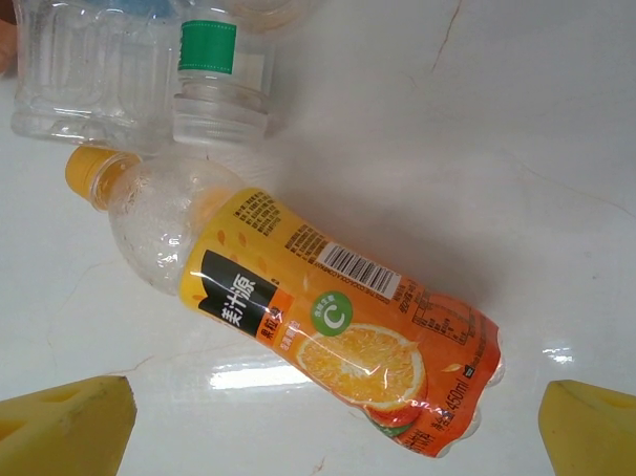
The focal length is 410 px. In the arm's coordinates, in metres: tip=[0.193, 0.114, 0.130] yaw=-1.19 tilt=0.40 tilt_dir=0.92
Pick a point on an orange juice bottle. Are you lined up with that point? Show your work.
Orange juice bottle: at (403, 351)
Going straight down, the gripper lands at: (371, 322)
Gap right in the picture ~ 0.012 m
Gap up in the picture ~ -0.010 m
Picture right, in the arm's axes = (cos(yaw), sin(yaw)) = (cos(-1.19), sin(-1.19)) = (0.372, -0.928)
Picture up, in the arm's axes = (-sin(yaw), cos(yaw)) = (0.928, 0.372)
Move = gap right * picture right + gap up * picture up = 0.012 * (0.372, -0.928) + (-0.010) * (0.928, 0.372) = (-0.005, -0.015) m
Goal = tip + move = (0.193, 0.114) + (-0.005, -0.015) = (0.188, 0.099) m
Length of the move = sqrt((-0.005)**2 + (-0.015)**2) = 0.016 m
Lined up (within 0.02 m)? 0.016 < 0.02, so yes
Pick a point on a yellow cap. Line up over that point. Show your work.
Yellow cap: at (88, 163)
Going straight down, the gripper lands at: (371, 322)
Gap right in the picture ~ -0.131 m
Gap up in the picture ~ 0.061 m
Picture right, in the arm's axes = (cos(yaw), sin(yaw)) = (cos(-1.19), sin(-1.19)) = (0.372, -0.928)
Picture up, in the arm's axes = (-sin(yaw), cos(yaw)) = (0.928, 0.372)
Move = gap right * picture right + gap up * picture up = -0.131 * (0.372, -0.928) + 0.061 * (0.928, 0.372) = (0.008, 0.144) m
Goal = tip + move = (0.193, 0.114) + (0.008, 0.144) = (0.201, 0.258) m
Length of the move = sqrt(0.008**2 + 0.144**2) = 0.144 m
Lined up to begin with (within 0.02 m)? 0.144 >= 0.02, so no
